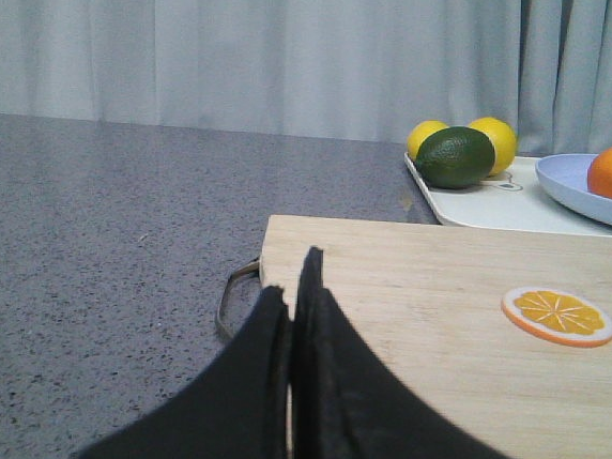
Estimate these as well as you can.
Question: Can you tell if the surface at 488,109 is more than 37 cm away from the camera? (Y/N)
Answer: Y.

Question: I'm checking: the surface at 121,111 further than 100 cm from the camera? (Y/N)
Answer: N.

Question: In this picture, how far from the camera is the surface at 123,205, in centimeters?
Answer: 46.0 cm.

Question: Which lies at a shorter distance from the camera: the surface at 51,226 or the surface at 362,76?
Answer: The surface at 51,226.

